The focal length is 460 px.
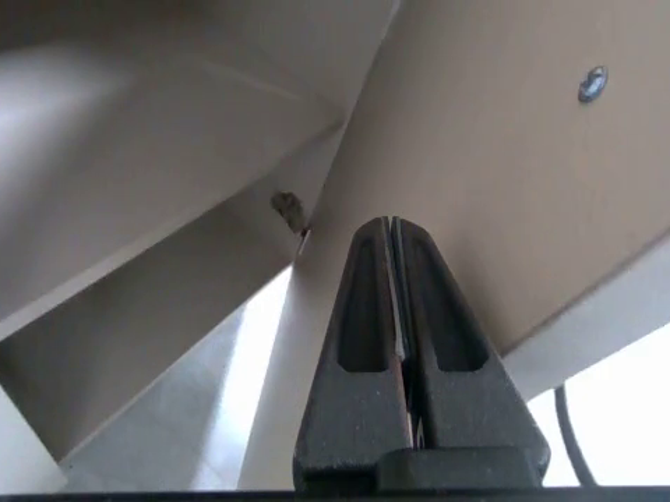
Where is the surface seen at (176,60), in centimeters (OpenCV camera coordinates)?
(-15.8, -19.1, 46.3)

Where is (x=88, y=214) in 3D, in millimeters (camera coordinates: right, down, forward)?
(-176, -27, 332)

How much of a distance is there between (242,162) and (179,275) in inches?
10.26

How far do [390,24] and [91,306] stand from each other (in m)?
0.455

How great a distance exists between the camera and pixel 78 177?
0.348 m

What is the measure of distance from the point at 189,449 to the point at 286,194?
0.374 m

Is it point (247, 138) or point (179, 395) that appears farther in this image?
point (179, 395)

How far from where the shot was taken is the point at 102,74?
0.420 m

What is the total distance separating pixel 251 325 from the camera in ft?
2.390

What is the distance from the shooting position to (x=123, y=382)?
20.31 inches

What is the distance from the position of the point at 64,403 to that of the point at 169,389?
0.175m

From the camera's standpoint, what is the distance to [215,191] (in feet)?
1.246

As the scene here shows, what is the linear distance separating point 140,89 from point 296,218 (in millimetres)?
239

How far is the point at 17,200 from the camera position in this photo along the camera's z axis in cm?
32.1

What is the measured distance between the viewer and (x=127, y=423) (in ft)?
2.011

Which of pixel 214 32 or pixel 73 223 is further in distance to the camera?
pixel 214 32

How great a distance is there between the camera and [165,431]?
62.5 cm

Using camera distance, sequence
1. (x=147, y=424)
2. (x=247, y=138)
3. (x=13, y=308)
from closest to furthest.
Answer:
(x=13, y=308), (x=247, y=138), (x=147, y=424)

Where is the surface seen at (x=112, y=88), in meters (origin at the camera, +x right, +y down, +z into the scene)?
(-0.198, -0.146, 0.414)

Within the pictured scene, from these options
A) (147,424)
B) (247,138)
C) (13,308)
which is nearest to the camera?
(13,308)

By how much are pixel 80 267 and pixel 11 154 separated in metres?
0.113

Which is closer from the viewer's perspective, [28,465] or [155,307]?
[28,465]

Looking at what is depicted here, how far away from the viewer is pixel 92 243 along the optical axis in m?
0.320
